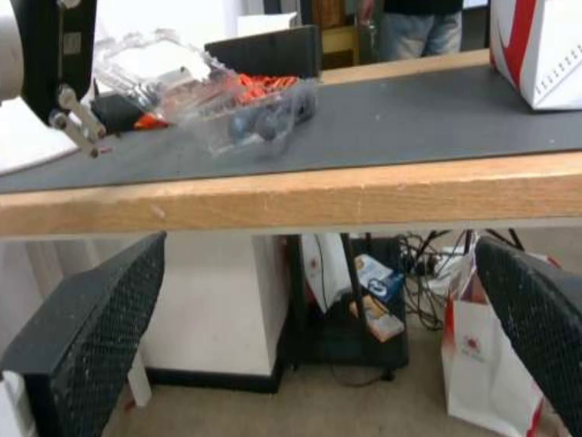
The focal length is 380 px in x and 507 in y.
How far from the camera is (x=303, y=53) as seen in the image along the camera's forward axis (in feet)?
2.425

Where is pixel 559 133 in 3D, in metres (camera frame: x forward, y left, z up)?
(0.273, -0.196, 0.046)

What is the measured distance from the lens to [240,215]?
0.913 ft

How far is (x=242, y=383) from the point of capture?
47.97 inches

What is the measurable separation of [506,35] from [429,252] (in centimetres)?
137.5

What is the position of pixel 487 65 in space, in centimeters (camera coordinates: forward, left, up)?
(58.7, -30.7, 17.9)

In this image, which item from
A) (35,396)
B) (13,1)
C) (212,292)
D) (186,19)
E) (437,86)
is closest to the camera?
(35,396)

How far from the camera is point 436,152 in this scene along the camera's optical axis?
0.917 ft

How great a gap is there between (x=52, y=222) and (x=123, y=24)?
76.7 centimetres

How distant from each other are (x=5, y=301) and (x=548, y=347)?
4.335 feet

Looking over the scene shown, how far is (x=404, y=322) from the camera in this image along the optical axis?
4.163 ft

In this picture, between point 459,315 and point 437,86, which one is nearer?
point 437,86

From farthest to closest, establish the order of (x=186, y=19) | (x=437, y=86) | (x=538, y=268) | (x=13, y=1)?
(x=186, y=19) → (x=437, y=86) → (x=13, y=1) → (x=538, y=268)

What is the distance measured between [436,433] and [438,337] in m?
0.330

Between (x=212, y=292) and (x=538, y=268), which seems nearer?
(x=538, y=268)

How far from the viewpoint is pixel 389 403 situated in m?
1.110

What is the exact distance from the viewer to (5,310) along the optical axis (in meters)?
1.052

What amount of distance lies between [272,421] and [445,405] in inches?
20.04

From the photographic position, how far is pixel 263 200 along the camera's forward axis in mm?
270

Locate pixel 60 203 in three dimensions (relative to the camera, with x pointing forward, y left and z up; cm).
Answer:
(31.4, 19.7, 0.9)

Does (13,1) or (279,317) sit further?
(279,317)

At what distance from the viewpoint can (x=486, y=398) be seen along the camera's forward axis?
38.62 inches

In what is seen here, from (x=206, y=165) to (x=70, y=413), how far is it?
27.3 centimetres
